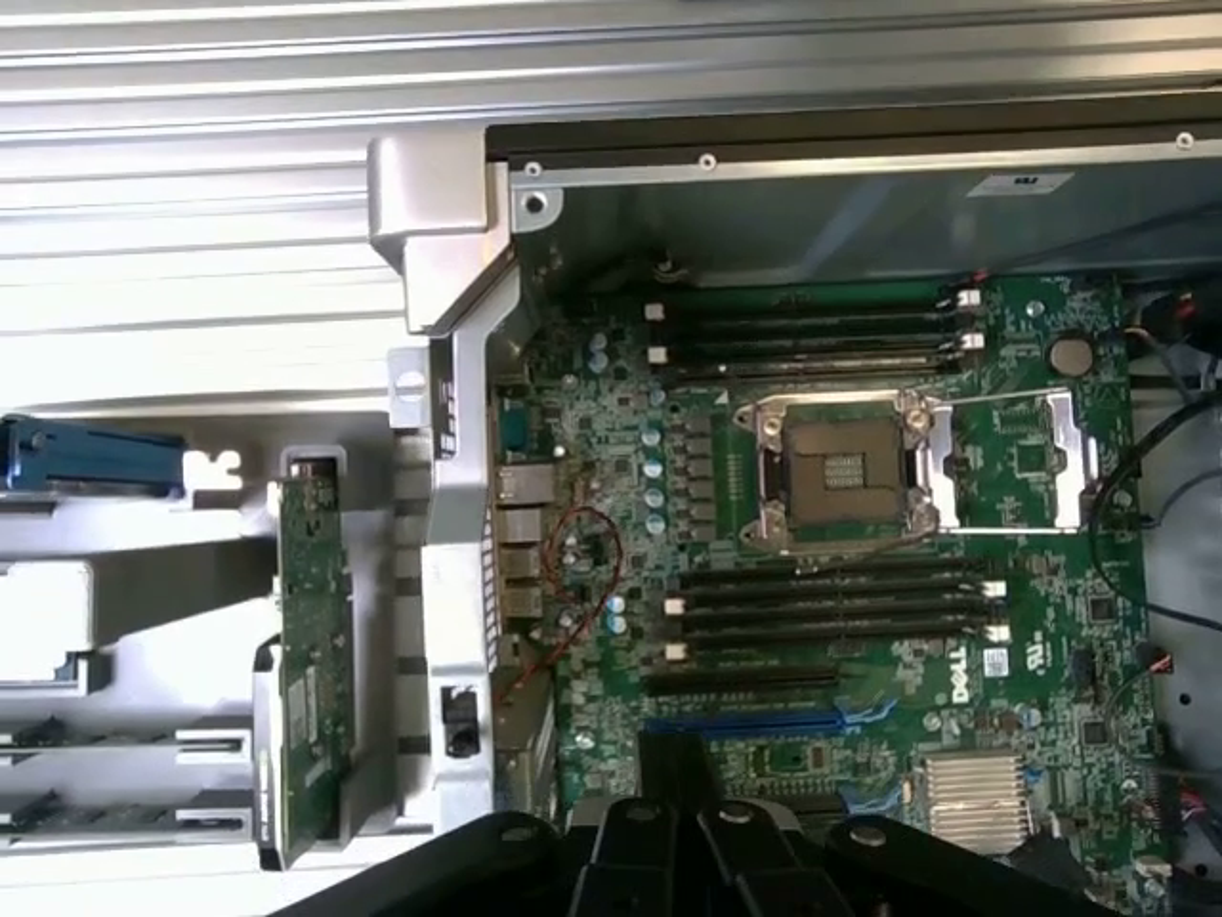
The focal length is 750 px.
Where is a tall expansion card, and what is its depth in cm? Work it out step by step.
Position in the image: (302, 667)
Opposite edges: (304, 459), (304, 851)
Apparent size = 851 - 459 = 392 px
Actual size: about 16.3 cm
Depth = focal length * actual size / apparent size = 750 * 16.3 / 392 = 31.2 cm
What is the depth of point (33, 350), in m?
0.39
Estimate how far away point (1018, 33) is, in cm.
38.3
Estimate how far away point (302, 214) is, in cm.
39.0
